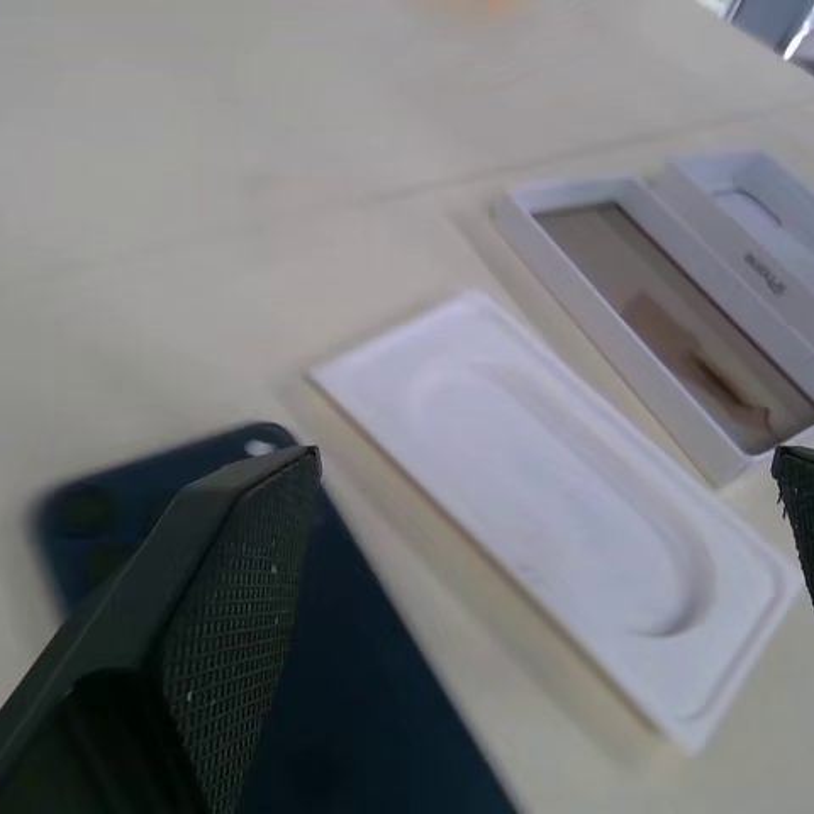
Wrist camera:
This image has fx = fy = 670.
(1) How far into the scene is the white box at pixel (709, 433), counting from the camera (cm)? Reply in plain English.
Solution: Along the camera's viewing axis, the white box at pixel (709, 433) is 27.0 cm out.
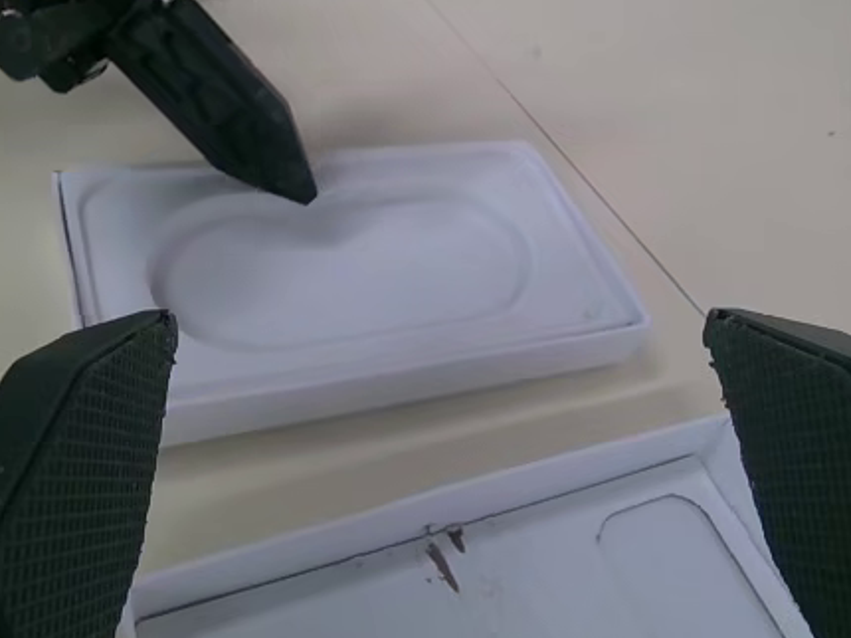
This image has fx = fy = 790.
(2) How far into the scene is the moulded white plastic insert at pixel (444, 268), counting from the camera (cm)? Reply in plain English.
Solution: Along the camera's viewing axis, the moulded white plastic insert at pixel (444, 268) is 27.7 cm out.
